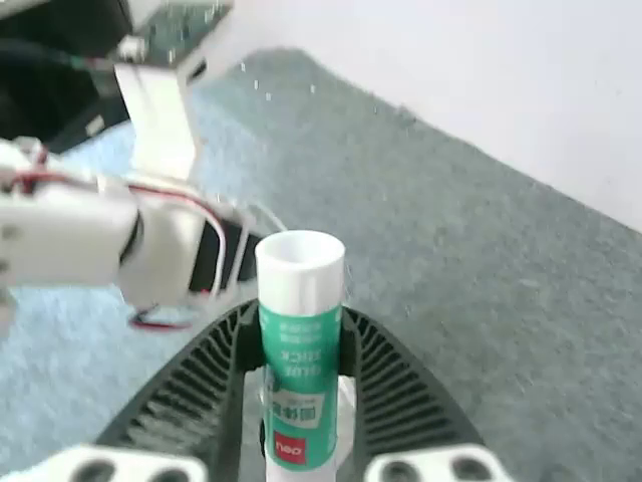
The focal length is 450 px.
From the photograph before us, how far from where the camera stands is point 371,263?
50.3 centimetres

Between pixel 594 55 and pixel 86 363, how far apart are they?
0.591m

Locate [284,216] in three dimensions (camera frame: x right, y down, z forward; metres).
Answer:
(-0.057, -0.032, 0.559)

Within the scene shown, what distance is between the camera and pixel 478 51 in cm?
55.0

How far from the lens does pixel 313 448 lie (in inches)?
5.08

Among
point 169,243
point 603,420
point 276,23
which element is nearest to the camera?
point 169,243

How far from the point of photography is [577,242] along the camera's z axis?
515mm

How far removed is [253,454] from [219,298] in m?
0.233

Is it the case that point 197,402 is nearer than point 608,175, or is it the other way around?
point 197,402

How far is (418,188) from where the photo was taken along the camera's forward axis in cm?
58.2

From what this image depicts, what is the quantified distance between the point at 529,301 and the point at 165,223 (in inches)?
15.66

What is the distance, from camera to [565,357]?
1.389 ft

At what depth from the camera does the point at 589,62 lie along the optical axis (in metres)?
0.467

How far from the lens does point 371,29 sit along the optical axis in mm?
652

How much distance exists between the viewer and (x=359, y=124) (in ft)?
2.234

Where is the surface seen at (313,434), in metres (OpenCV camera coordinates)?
(-0.005, 0.054, 0.127)

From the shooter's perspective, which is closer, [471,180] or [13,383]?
[13,383]

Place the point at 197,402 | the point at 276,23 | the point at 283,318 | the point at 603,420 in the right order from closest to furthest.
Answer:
1. the point at 197,402
2. the point at 283,318
3. the point at 603,420
4. the point at 276,23

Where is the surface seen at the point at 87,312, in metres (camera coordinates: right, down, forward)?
(-0.257, 0.075, 0.481)

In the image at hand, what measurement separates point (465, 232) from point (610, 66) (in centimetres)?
21.8

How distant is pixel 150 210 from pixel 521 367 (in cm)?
36.8

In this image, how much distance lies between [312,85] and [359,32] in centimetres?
12.2

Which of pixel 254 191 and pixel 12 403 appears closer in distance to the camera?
pixel 12 403
